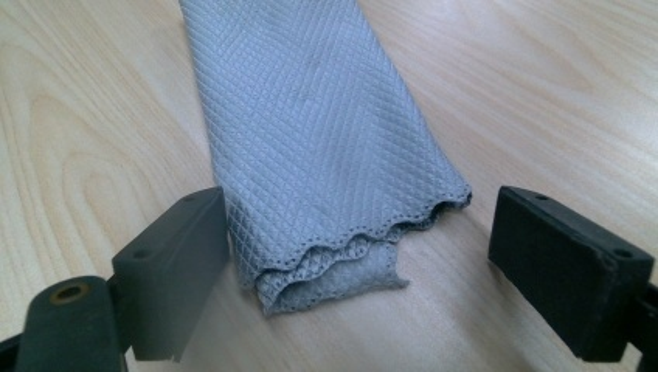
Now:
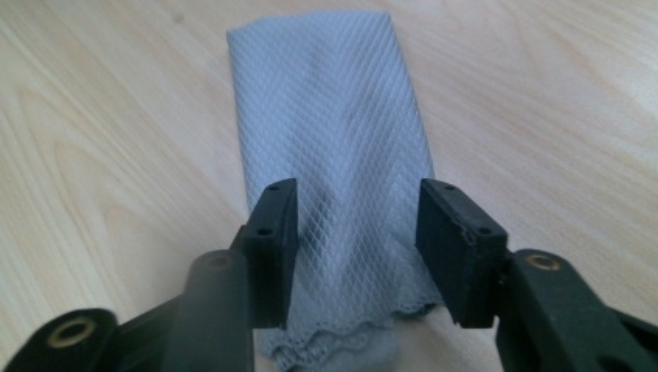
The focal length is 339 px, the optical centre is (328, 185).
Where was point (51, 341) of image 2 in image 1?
on the gripper
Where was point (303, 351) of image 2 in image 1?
moved
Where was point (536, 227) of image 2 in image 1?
[455, 138]
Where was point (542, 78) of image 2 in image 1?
[472, 27]
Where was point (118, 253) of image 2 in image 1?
[36, 136]
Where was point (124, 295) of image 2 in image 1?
[31, 171]
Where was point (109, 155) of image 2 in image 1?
[53, 57]
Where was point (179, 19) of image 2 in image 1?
out of view
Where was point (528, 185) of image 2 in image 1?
[451, 105]
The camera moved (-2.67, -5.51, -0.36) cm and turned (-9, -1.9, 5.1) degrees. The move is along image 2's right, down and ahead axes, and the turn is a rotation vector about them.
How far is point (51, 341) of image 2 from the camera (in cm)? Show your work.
In image 1: it moves with the camera, so can't triangulate
Estimated depth ≈ 5.0 cm
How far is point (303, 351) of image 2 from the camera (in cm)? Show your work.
In image 1: it moved, so can't triangulate
Estimated depth ≈ 9.3 cm
